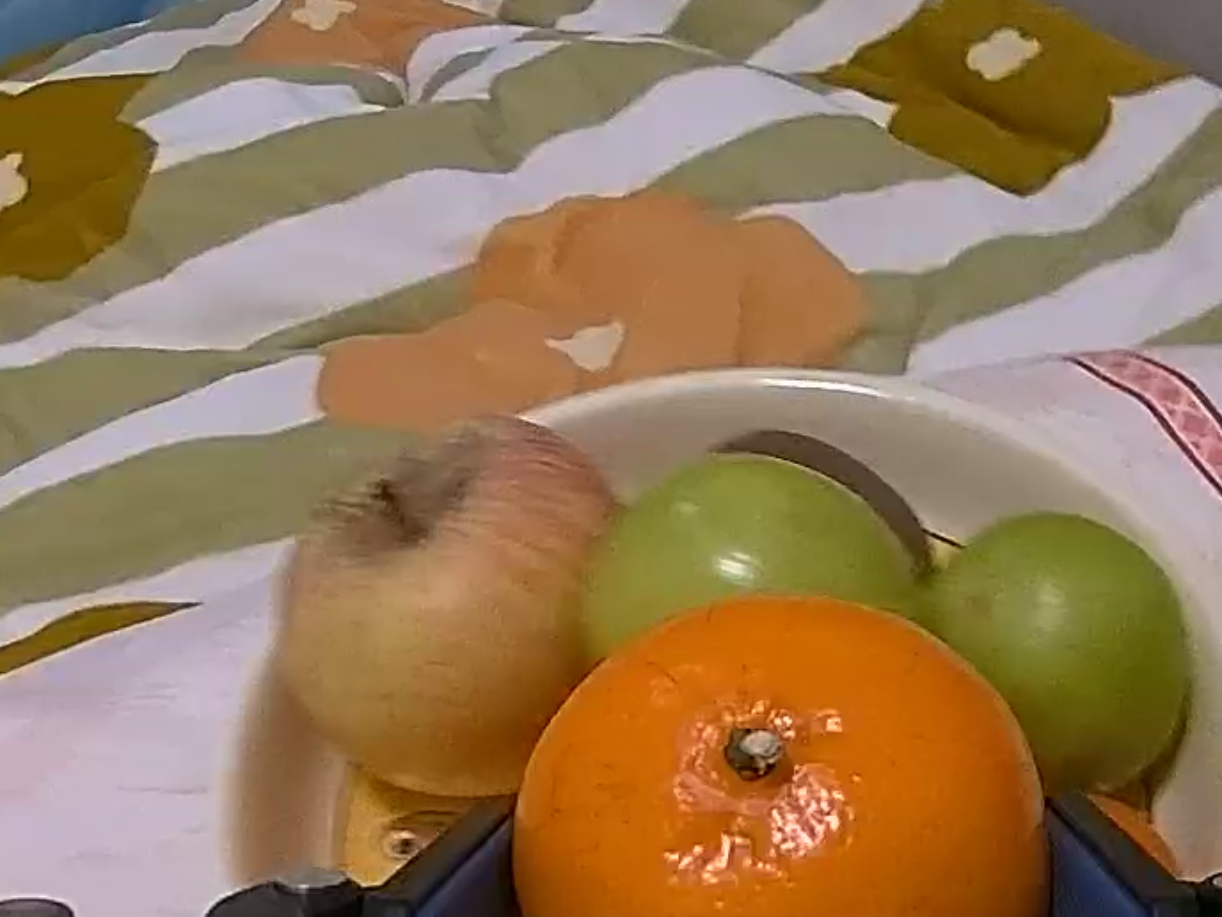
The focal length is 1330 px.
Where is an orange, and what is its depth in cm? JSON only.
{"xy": [782, 820], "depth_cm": 12.2}
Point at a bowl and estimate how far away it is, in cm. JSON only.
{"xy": [297, 804], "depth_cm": 24.1}
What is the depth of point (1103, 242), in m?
0.686
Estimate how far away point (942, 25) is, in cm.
87.8
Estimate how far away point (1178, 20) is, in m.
1.084
